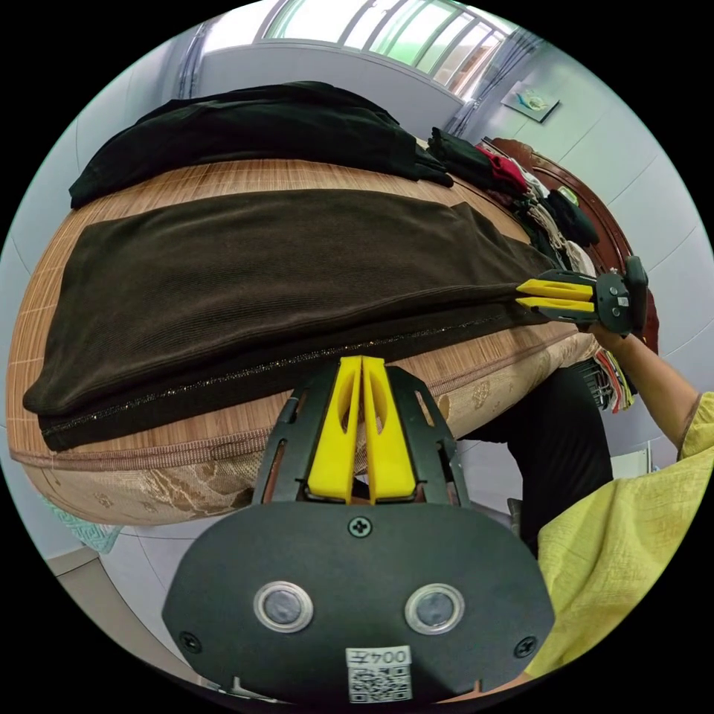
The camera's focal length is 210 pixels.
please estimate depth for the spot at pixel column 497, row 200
approximately 101.9cm

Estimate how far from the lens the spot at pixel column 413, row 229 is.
approximately 33.3cm

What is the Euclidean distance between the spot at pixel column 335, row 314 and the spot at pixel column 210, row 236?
approximately 20.4cm

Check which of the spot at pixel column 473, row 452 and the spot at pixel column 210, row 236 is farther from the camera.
the spot at pixel column 473, row 452

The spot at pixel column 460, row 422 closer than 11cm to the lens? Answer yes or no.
no

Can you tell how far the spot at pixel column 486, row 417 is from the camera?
approximately 33.0cm

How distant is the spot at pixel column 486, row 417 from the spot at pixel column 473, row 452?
approximately 97.1cm

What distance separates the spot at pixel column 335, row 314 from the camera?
approximately 22.1cm

